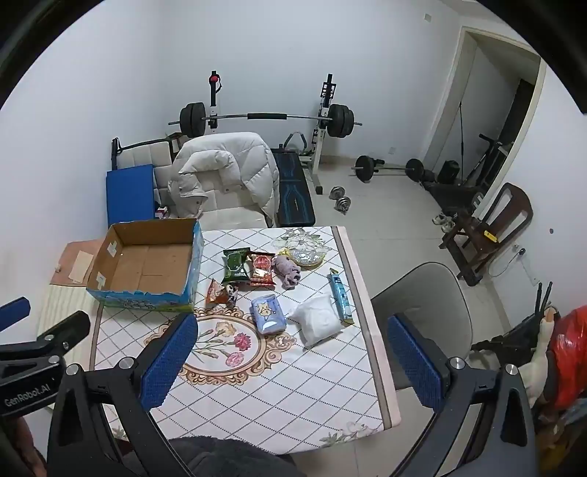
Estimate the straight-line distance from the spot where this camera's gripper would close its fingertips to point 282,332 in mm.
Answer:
457

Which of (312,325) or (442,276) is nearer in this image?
(312,325)

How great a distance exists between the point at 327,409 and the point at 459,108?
10.539ft

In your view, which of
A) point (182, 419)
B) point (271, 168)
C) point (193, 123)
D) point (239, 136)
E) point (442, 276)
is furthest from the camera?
point (193, 123)

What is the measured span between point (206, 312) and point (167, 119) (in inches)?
79.01

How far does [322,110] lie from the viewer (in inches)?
67.87

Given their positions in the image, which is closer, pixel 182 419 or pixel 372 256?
pixel 182 419

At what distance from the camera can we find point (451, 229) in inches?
75.60

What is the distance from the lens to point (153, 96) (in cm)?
126.3

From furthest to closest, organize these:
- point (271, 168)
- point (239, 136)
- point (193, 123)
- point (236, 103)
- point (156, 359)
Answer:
point (236, 103) → point (193, 123) → point (271, 168) → point (239, 136) → point (156, 359)

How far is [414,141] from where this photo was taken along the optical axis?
229.3 cm

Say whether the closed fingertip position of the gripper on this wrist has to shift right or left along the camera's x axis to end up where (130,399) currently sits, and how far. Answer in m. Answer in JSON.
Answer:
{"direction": "left", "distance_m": 0.056}

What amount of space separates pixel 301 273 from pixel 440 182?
9.960 ft

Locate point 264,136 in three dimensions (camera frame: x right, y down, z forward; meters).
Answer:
(-0.271, -1.141, 2.082)

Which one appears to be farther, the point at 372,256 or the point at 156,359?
the point at 372,256

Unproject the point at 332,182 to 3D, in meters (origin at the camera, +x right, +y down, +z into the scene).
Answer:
(0.427, -0.685, 2.229)

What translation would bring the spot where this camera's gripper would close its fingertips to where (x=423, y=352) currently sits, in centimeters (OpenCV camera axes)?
(5.6, 0.8, -5.2)

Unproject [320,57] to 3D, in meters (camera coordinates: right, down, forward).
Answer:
(0.273, -1.755, 1.501)

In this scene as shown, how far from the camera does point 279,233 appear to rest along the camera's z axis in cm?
75.7

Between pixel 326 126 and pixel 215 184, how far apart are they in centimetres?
126.4

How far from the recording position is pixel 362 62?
153.6 centimetres

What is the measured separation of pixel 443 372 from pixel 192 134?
202.4cm

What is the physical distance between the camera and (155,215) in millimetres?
1084

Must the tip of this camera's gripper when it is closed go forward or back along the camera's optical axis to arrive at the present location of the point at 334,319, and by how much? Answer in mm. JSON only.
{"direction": "forward", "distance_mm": 407}

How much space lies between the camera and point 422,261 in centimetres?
169.1

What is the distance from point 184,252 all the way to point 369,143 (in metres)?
2.412

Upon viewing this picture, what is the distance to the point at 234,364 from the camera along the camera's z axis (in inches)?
19.03
